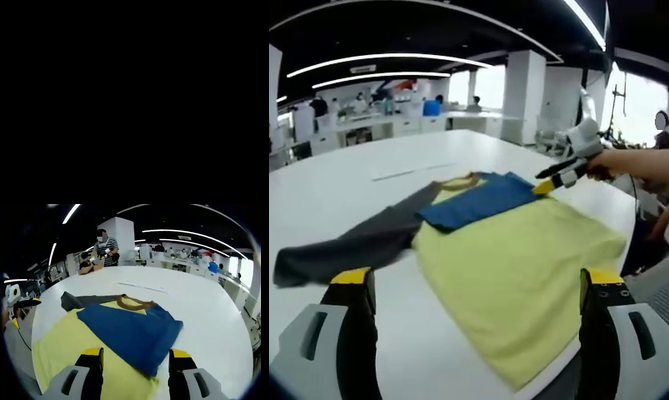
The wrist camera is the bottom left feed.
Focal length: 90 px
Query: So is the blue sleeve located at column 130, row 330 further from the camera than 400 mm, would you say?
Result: no
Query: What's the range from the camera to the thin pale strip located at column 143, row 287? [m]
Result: around 0.404 m
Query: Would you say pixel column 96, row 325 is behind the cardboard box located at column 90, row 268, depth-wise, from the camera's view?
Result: no
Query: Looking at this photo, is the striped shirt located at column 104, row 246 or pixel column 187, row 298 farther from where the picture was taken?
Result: the striped shirt located at column 104, row 246
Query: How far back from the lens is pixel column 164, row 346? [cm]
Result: around 14.6 cm
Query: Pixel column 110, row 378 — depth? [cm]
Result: around 10.1 cm
